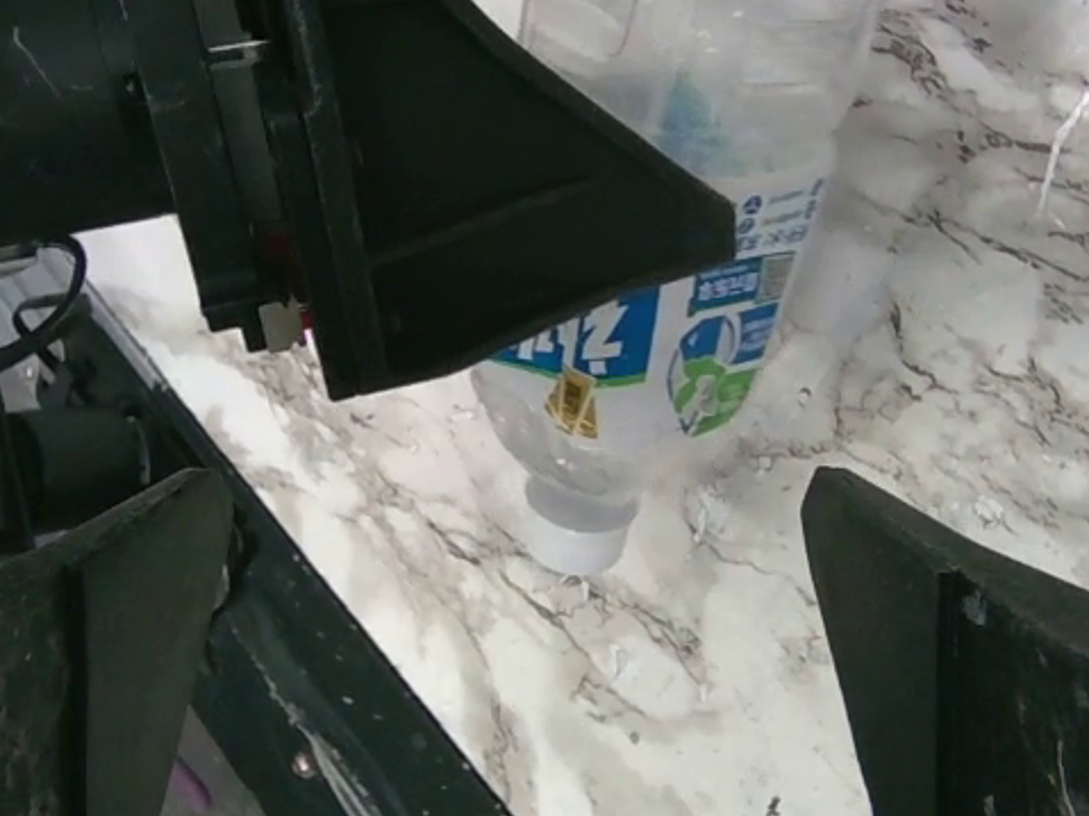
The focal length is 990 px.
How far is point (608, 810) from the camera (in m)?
0.356
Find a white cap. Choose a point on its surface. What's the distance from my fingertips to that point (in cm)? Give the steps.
Where the fingertips would meet: at (510, 485), depth ≈ 14.9 cm
White cap: at (578, 526), depth ≈ 26.3 cm
Ahead = object depth - fingertip depth = 26.3 - 14.9 = 11.4 cm
Right of the fingertips ≈ 1.3 cm
Down from the fingertips ≈ 2.5 cm
Distance = √(ahead² + right² + down²) = √(11.4² + 1.3² + 2.5²) = 11.7 cm
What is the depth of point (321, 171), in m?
0.144
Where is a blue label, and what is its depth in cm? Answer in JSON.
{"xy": [599, 344], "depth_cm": 21.4}
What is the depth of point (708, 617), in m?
0.327
